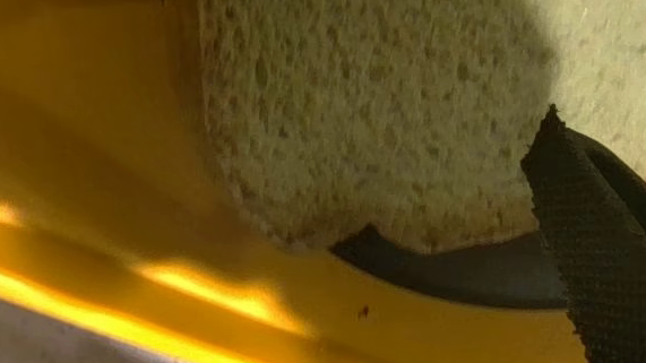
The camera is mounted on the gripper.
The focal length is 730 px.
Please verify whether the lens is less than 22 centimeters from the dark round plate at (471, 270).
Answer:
yes
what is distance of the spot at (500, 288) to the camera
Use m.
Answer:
0.173 meters
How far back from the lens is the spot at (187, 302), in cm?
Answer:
17.9 centimeters
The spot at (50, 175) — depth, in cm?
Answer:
15.7 centimeters
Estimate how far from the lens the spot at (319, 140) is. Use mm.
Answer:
135 millimeters
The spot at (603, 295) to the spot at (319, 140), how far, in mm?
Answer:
52 millimeters
